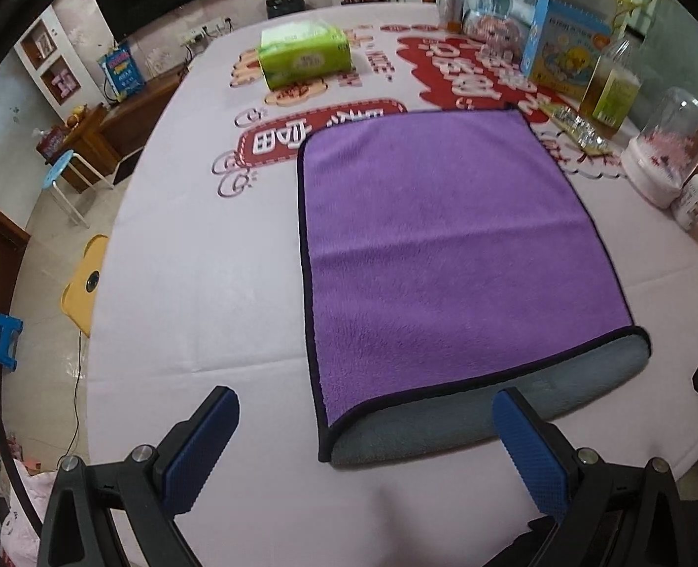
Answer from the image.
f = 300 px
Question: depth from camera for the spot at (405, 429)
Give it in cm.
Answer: about 17.8 centimeters

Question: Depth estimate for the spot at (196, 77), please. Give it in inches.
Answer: about 19.2 inches

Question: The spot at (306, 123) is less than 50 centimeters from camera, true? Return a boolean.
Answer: true

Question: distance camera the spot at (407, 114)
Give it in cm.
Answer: about 32.3 centimeters

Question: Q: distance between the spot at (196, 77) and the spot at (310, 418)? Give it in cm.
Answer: about 69.1 centimeters

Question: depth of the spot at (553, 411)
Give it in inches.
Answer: about 6.8 inches

